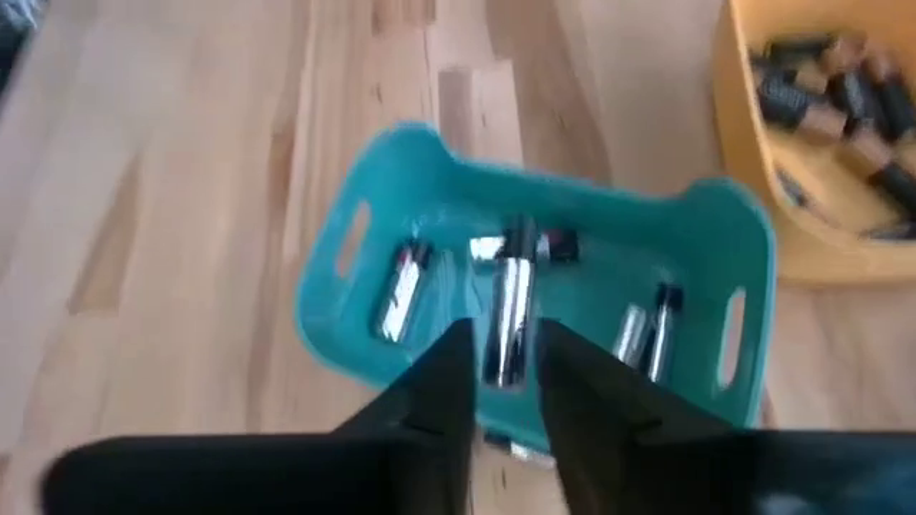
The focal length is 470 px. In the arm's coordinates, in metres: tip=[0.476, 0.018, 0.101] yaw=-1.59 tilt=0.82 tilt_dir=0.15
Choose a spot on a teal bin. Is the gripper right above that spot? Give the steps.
Teal bin: pixel (430, 188)
Where the gripper would land: (529, 403)
Error right in the image: about -0.041 m
Error up in the image: about 0.095 m
Image right, in the arm's axes = (cos(yaw), sin(yaw)) = (cos(-1.59), sin(-1.59)) = (-0.019, -1.000)
Image up, in the arm's axes = (-sin(yaw), cos(yaw)) = (1.000, -0.019)
Move = error right * image right + error up * image up = -0.041 * (-0.019, -1.000) + 0.095 * (1.000, -0.019) = (0.096, 0.039) m
New position = tip + move = (0.476, 0.018) + (0.096, 0.039) = (0.572, 0.057) m
Distance to move = sqrt(0.096^2 + 0.039^2) = 0.104 m
Lined up (within 0.02 m)? 0.104 >= 0.02, so no
